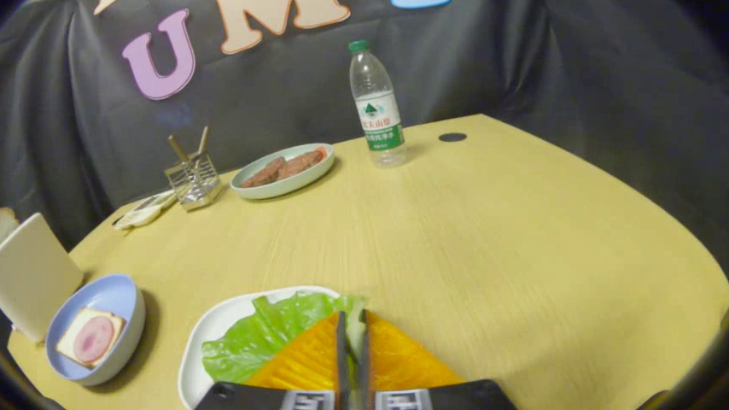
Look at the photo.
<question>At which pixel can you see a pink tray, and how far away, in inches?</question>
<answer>Pink tray not found</answer>
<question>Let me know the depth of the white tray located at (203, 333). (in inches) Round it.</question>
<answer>7 in</answer>
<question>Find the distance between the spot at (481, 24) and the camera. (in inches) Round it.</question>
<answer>22 in</answer>
